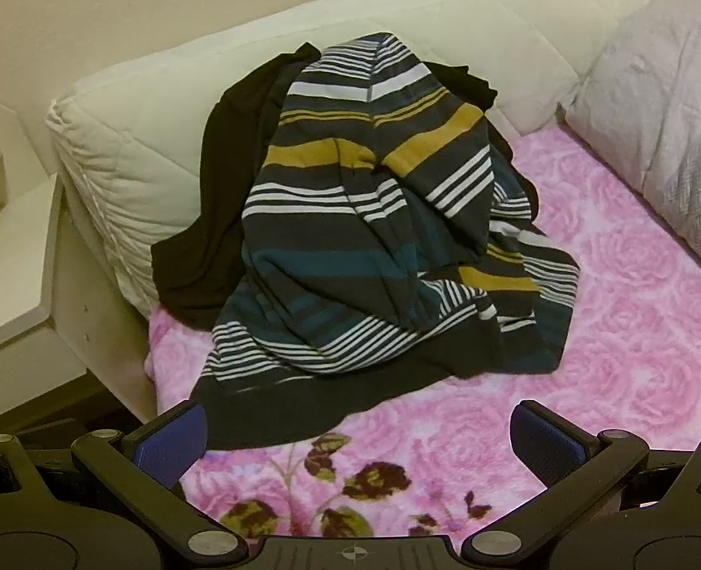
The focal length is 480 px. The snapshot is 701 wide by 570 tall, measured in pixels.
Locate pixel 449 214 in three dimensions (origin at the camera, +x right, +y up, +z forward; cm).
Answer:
(10.8, 7.7, 51.8)

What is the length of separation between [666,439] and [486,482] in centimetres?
20.3

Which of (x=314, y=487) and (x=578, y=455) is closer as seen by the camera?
(x=578, y=455)

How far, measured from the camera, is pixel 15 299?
0.505m

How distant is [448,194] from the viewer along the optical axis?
521 millimetres

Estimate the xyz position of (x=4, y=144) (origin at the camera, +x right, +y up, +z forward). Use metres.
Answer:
(-0.564, 0.230, 0.614)

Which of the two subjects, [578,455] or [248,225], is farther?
[248,225]

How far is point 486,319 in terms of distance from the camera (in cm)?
50.6

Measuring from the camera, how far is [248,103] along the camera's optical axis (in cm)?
57.1

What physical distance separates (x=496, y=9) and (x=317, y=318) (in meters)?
0.575

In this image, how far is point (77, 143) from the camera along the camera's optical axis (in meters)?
0.579

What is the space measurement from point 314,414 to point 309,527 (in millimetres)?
122

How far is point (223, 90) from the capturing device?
1.943 ft

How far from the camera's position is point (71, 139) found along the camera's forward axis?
57.7 centimetres

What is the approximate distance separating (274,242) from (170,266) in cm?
21.1

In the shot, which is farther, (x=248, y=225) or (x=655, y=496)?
(x=248, y=225)

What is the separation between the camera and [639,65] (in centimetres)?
62.9

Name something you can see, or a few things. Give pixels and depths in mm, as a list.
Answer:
- striped garment (387,255): 504 mm
- black garment (219,203): 600 mm
